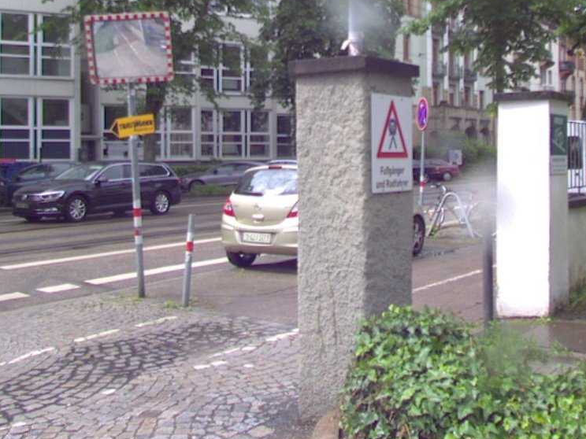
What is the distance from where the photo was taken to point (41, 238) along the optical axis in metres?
15.8

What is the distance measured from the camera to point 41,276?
35.7 feet

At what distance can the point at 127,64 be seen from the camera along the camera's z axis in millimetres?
33111

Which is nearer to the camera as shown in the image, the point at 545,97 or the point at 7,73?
the point at 545,97

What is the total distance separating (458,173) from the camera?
1946 inches

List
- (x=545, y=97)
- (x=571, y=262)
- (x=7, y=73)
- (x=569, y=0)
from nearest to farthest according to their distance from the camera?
(x=545, y=97) < (x=571, y=262) < (x=569, y=0) < (x=7, y=73)

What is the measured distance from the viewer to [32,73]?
34.9m

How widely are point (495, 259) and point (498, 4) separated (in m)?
12.0

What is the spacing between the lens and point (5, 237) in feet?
51.4

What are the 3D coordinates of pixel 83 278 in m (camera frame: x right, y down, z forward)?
(-2.82, 0.76, 10.68)

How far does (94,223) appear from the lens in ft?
63.7

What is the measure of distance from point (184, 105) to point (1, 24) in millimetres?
11063

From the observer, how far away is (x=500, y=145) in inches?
263

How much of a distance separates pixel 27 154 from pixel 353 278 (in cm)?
2801

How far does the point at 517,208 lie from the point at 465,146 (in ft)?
165

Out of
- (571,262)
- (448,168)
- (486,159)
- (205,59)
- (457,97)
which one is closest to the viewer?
(571,262)

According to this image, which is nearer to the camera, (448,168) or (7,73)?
(7,73)

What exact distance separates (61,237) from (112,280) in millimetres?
5531

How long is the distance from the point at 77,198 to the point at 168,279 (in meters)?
8.90

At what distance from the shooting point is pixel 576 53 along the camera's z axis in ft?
117

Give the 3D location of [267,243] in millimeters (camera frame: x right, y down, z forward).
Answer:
(-351, 305, 10664)

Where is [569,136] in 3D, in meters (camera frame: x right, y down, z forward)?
(2.42, -0.71, 6.83)

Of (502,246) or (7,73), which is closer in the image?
(502,246)
